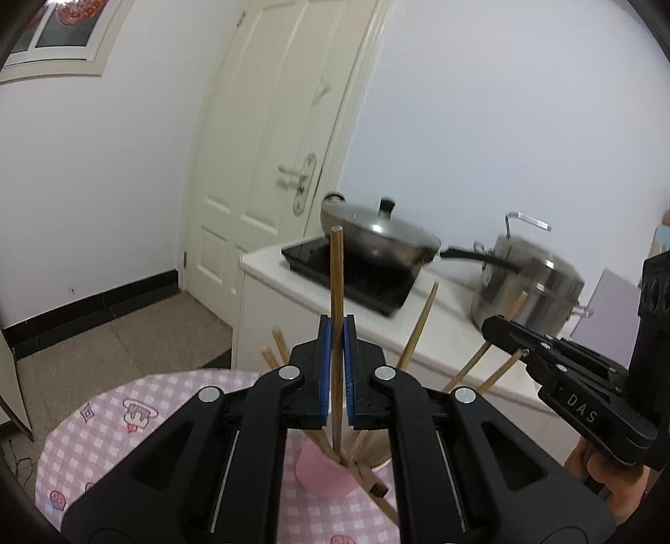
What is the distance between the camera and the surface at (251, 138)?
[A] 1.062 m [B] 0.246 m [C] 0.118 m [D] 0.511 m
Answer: [A]
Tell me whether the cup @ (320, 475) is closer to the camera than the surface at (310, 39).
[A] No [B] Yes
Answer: [B]
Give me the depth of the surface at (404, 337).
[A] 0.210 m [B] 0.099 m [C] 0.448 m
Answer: [C]
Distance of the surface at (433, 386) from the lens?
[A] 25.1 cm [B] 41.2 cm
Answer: [B]
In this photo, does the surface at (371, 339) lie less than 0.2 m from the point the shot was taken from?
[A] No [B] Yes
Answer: [A]
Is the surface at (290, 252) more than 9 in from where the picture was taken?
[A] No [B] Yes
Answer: [B]
